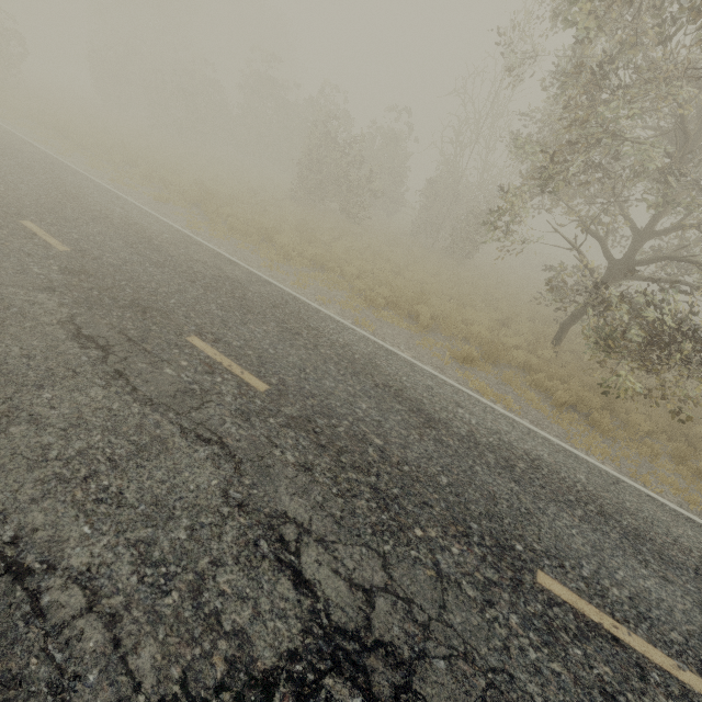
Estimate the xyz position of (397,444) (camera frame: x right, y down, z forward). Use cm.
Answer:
(68, 137, 511)

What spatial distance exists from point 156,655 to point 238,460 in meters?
1.78

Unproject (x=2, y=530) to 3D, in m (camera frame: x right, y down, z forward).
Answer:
(-2.78, 1.43, 2.81)

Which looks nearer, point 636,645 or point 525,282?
point 636,645

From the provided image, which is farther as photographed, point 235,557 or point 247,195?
point 247,195

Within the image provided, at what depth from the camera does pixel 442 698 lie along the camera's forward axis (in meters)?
2.77

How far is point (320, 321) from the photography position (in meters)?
7.92

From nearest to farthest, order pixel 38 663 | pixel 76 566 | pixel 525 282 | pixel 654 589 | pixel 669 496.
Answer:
pixel 38 663, pixel 76 566, pixel 654 589, pixel 669 496, pixel 525 282

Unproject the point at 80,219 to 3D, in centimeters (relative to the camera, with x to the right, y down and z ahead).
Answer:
(-628, -305, 816)

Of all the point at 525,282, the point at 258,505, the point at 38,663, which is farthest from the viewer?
the point at 525,282

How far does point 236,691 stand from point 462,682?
1.81 metres

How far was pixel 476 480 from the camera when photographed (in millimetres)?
5020

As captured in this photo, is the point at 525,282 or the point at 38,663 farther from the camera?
the point at 525,282

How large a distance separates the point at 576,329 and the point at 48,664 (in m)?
18.7

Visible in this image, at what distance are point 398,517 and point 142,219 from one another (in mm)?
10063

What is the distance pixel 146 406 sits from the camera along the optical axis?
4.23m

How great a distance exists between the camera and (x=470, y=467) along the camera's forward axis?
17.1 ft

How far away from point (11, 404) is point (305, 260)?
8.90 metres

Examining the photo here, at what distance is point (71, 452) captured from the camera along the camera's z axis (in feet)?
11.5

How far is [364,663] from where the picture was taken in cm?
281

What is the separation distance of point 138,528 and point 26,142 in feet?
53.5

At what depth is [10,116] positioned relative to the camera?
15.4 m
